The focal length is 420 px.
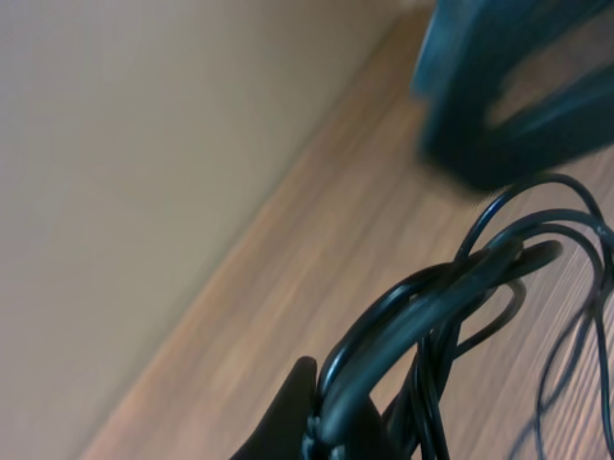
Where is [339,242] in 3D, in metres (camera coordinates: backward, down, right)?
(-0.587, 0.017, 0.047)

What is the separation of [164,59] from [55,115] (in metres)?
0.161

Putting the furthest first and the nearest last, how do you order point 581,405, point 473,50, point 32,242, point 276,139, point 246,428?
point 276,139
point 32,242
point 246,428
point 581,405
point 473,50

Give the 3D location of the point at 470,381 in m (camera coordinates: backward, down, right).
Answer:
(-0.388, 0.145, 0.157)

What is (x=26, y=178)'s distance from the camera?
0.505 metres

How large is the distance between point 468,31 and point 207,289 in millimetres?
658

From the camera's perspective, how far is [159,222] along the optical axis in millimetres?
627

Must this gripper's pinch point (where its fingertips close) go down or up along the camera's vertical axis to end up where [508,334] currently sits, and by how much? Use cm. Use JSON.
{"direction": "down", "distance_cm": 6.8}

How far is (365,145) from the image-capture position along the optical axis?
2.258 ft

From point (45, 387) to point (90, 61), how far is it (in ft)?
1.403

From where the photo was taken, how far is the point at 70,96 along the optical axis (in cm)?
51.9

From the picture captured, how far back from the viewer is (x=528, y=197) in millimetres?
469

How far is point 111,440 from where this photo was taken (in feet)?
1.942

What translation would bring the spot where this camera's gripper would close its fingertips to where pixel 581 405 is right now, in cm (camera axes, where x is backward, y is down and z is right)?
(-23.6, 11.3, 22.5)

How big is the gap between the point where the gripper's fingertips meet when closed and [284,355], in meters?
0.445

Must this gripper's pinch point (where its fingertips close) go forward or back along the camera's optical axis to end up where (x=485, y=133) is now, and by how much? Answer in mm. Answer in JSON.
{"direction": "back", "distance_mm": 31}

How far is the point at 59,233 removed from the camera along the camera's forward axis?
54.1cm

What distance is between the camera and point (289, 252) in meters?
0.628

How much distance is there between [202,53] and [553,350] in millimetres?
587

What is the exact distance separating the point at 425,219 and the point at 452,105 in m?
0.486

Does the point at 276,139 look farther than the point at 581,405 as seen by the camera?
Yes

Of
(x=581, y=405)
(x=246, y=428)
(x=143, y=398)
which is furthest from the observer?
(x=143, y=398)

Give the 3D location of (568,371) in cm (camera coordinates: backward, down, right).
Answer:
(-35.0, 12.5, 23.1)

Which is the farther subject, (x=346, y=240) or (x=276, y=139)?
(x=276, y=139)

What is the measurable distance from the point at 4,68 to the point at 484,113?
56.7 centimetres

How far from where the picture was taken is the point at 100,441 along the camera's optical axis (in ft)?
1.977

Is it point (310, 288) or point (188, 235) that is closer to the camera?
point (310, 288)
